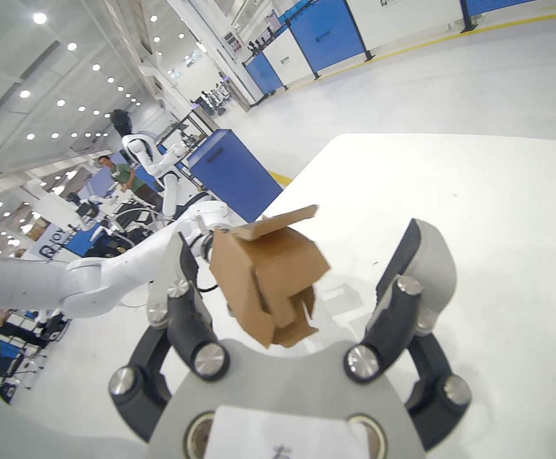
[request] Length of the straight line joining the surface at (395,61) and the surface at (499,300)?
[reply] 3.55 m
[request] Can you tell how far the surface at (143,115) is from the camera?
[reply] 5.83 m
[request] Say the depth of the surface at (314,67).
[reply] 4.20 m
[request] Kindly provide the distance between the surface at (354,72) and the surface at (314,67).
[reply] 1.23 m
